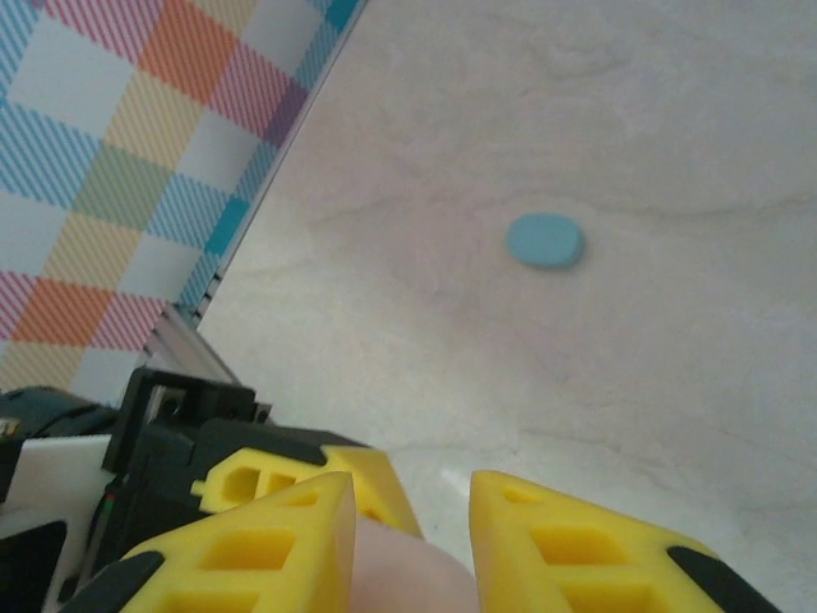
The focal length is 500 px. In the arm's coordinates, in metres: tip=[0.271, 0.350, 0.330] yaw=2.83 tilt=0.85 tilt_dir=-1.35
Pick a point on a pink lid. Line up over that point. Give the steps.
Pink lid: at (404, 575)
Spot straight below the gripper: (633, 448)
Gap right in the image: about -0.010 m
Gap up in the image: about -0.018 m
Image right, in the arm's axes = (cos(yaw), sin(yaw)) = (cos(2.83), sin(2.83)) = (-0.952, 0.307)
Image up, in the arm's axes = (-sin(yaw), cos(yaw)) = (-0.307, -0.952)
Move = gap right * image right + gap up * image up = -0.010 * (-0.952, 0.307) + (-0.018) * (-0.307, -0.952) = (0.015, 0.014) m
New position = tip + move = (0.271, 0.350) + (0.015, 0.014) = (0.286, 0.364) m
Length of the move = sqrt(0.015^2 + 0.014^2) = 0.021 m
Already lined up (within 0.02 m)? 0.021 >= 0.02, so no
